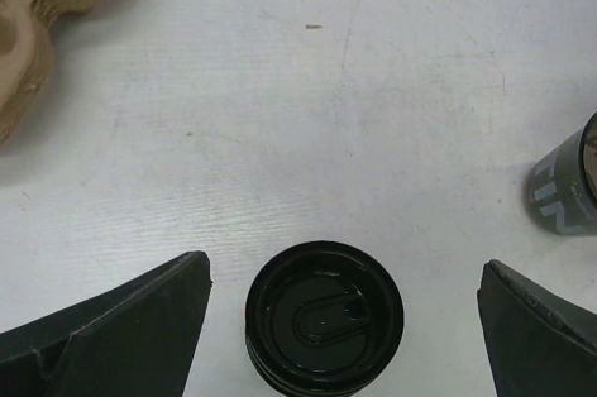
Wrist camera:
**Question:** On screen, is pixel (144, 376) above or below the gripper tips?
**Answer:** Below.

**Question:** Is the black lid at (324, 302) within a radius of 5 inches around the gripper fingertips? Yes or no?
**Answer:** No.

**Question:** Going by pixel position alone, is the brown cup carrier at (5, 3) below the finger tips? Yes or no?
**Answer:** No.

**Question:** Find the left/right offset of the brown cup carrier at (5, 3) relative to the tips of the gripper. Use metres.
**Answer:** Left: 0.195 metres.

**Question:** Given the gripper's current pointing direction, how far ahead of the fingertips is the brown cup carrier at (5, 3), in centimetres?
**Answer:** 17.9 centimetres.

